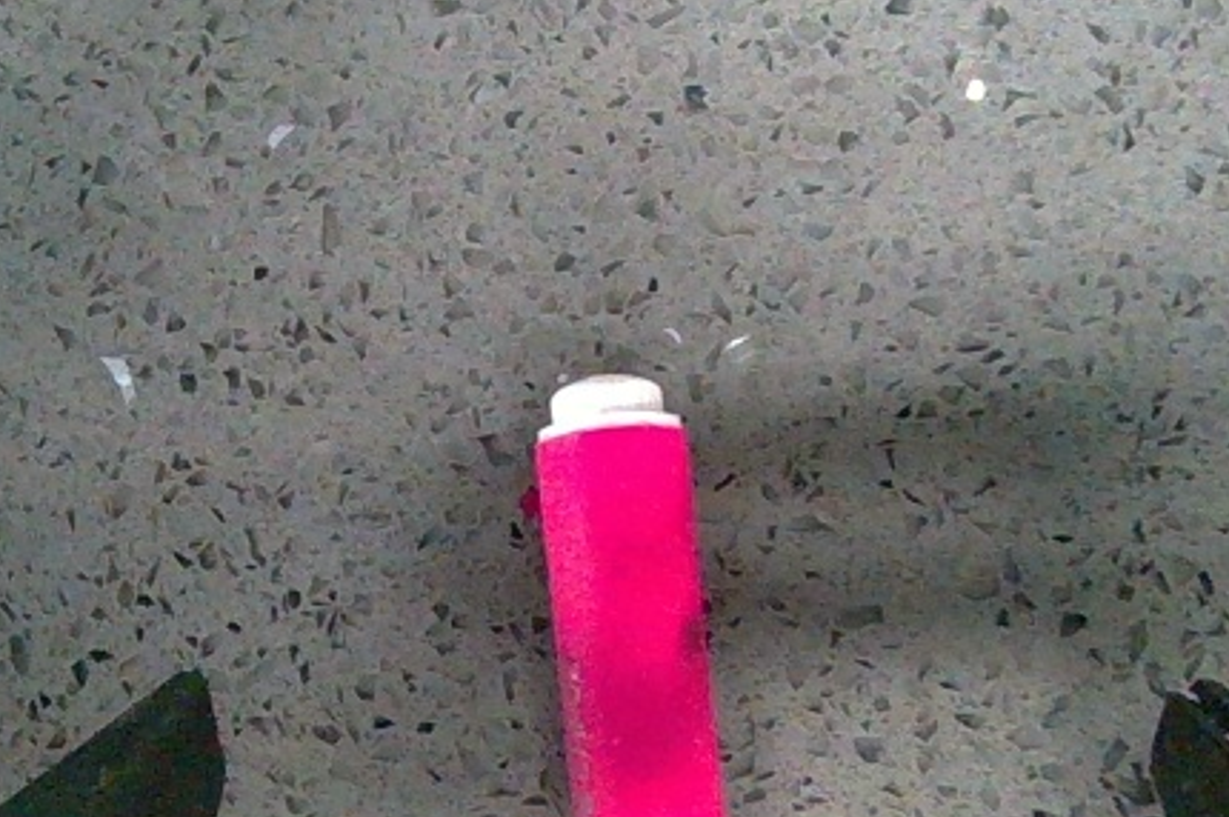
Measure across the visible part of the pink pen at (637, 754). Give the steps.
Actual size ≈ 1.4 cm
Edges: (566, 762), (714, 747)
Size in the image = √((714 - 566)² + (762 - 747)²) = 149 px
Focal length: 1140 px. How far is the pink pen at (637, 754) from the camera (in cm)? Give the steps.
Distance from the camera = focal length · actual size / size in the image = 1140 · 1.4 / 149 = 10.7 cm
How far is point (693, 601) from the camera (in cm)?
11.2
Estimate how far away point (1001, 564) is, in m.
0.118
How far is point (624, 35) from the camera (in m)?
0.128
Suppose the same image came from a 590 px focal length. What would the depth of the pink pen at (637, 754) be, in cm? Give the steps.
Distance from the camera = focal length · actual size / size in the image = 590 · 1.4 / 149 = 5.5 cm
